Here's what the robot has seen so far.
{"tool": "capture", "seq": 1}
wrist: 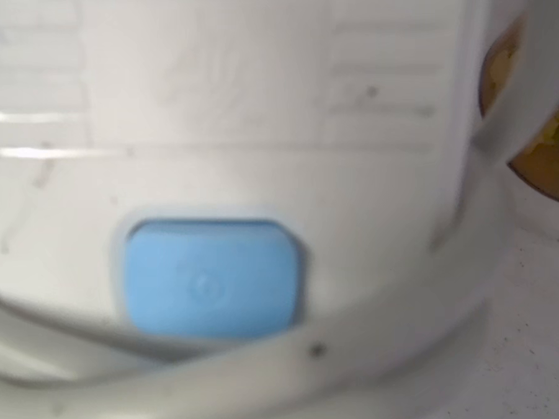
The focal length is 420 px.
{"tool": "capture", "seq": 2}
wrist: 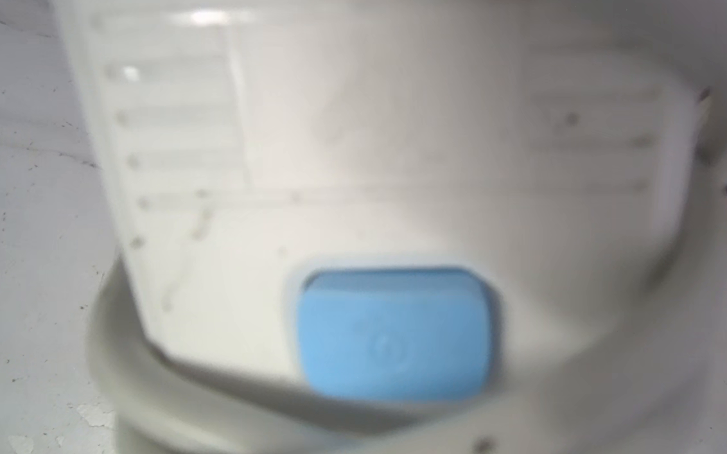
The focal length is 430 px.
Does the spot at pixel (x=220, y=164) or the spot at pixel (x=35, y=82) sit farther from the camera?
the spot at pixel (x=35, y=82)
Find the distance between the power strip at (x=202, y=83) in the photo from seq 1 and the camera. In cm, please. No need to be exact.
5 centimeters
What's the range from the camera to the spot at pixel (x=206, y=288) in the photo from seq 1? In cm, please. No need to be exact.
5 centimeters
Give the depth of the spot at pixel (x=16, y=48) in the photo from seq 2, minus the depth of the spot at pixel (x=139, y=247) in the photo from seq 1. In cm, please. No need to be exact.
35 centimeters
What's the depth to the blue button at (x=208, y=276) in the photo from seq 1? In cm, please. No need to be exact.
5 centimeters
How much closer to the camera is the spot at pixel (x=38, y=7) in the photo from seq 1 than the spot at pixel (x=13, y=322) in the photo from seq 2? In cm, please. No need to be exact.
27 centimeters
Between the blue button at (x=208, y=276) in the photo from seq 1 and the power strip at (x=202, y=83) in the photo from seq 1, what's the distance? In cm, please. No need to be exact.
2 centimeters
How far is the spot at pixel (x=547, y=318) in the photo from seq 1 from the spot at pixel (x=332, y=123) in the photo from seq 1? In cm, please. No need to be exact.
31 centimeters
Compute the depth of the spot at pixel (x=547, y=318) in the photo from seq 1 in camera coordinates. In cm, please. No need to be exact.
30 centimeters
